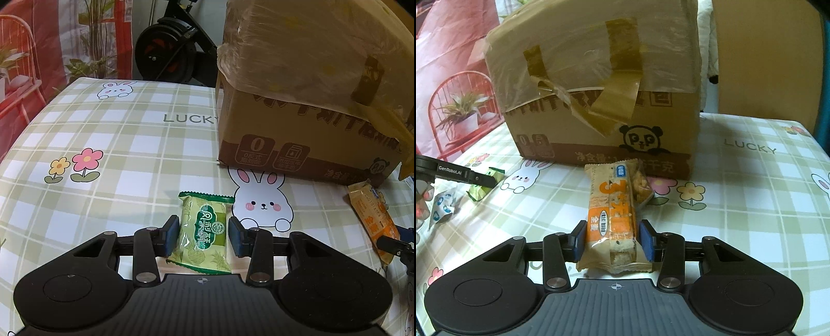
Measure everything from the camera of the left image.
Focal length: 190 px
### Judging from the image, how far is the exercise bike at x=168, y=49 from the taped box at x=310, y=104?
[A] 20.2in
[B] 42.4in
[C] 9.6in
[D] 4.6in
[B]

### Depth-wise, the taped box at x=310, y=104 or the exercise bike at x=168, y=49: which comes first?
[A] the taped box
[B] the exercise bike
[A]

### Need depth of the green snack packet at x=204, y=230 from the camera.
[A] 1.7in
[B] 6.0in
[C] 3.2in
[B]

